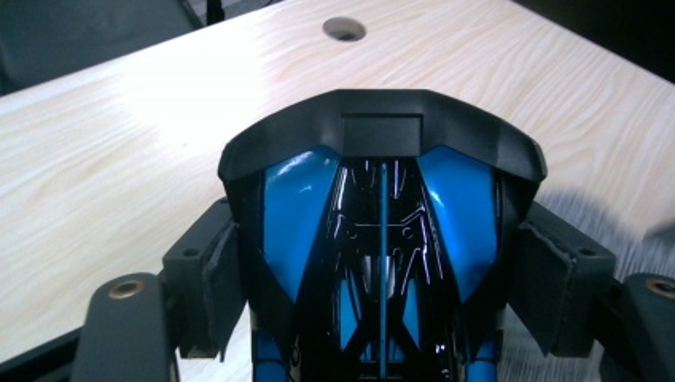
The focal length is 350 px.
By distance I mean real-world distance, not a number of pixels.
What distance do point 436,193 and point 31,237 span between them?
26.0cm

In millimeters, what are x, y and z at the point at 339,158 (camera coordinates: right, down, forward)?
(0, -7, 74)

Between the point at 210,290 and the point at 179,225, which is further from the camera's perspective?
the point at 179,225

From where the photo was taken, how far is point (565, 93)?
37.0cm

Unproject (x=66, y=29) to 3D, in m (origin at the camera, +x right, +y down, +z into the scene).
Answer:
(-0.545, -0.325, 0.687)

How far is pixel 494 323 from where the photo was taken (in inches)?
3.07

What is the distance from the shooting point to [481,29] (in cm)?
42.5

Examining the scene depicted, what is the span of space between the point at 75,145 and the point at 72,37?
59.6 centimetres

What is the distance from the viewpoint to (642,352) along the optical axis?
50 mm

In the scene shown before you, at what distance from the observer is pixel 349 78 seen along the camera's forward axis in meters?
0.341

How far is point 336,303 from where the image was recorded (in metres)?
0.078

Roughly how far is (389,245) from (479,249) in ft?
0.066

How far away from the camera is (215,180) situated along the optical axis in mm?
256

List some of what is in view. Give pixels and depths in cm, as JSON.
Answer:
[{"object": "table", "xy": [120, 136], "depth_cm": 26.9}, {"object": "blue-black helmet", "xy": [382, 215], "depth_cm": 7.5}]

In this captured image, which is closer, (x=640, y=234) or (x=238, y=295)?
(x=238, y=295)

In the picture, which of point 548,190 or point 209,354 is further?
point 548,190

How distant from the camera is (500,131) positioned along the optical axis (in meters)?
0.072

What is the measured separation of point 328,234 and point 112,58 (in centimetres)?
77.2
